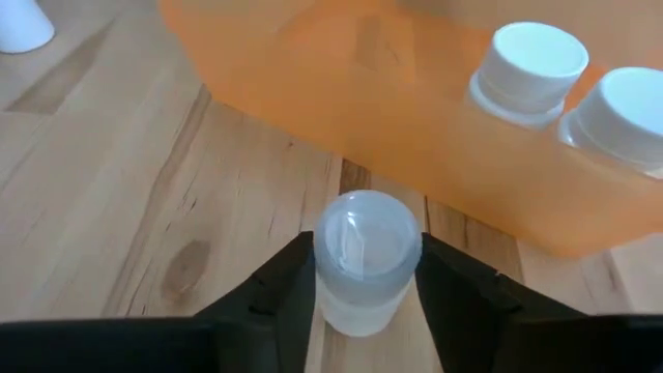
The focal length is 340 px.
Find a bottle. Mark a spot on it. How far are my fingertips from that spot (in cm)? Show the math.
Where the fingertips would meet: pixel (370, 245), depth ~ 10.9 cm
Bottle: pixel (535, 62), depth ~ 12.3 cm
Forward = object depth - fingertip depth = 12.3 - 10.9 = 1.4 cm
Right of the fingertips ~ 6.2 cm
Down from the fingertips ~ -6.5 cm
Distance = sqrt(forward**2 + right**2 + down**2) = sqrt(1.4**2 + 6.2**2 + (-6.5)**2) = 9.1 cm
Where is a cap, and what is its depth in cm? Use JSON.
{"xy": [620, 109], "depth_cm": 10.9}
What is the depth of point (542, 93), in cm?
12.5
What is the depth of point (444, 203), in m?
0.170
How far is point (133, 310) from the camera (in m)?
0.140
